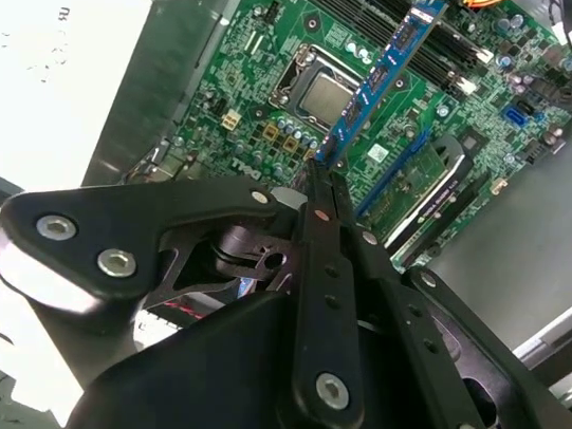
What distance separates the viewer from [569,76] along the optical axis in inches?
11.11

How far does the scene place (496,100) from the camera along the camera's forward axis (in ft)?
0.978

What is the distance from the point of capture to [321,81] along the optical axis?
30.1 centimetres

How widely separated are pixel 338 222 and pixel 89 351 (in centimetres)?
8.5

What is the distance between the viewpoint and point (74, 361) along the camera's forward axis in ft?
0.223

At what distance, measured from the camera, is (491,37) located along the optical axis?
279 millimetres

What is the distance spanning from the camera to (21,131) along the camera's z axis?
0.192 m

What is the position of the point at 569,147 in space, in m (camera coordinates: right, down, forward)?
(0.200, -0.047, 0.291)

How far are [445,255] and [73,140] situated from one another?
29.8cm

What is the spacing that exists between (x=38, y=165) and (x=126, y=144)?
55 millimetres

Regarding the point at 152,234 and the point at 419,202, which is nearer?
the point at 152,234

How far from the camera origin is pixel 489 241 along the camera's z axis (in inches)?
12.61

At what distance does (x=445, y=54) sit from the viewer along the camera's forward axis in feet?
0.934

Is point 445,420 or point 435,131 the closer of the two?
point 445,420

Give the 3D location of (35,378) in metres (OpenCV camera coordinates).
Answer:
(-0.047, 0.031, 0.078)

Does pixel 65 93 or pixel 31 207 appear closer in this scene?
pixel 31 207

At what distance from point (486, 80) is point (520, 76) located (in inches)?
0.85

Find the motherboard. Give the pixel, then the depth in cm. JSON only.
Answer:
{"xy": [260, 104], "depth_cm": 31.9}
